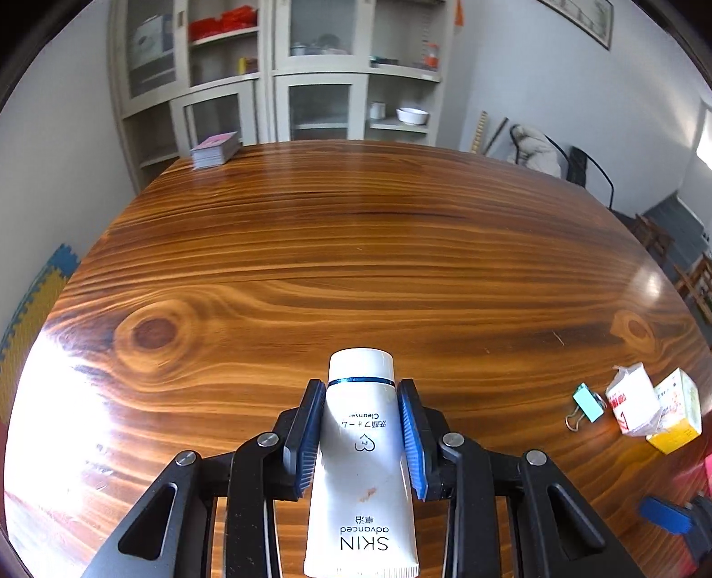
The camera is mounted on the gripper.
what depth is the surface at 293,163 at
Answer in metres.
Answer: Around 0.347 m.
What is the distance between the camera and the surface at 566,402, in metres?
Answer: Around 0.124 m.
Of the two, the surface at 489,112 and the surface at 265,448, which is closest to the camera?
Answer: The surface at 265,448.
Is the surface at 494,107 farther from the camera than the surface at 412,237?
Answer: Yes.
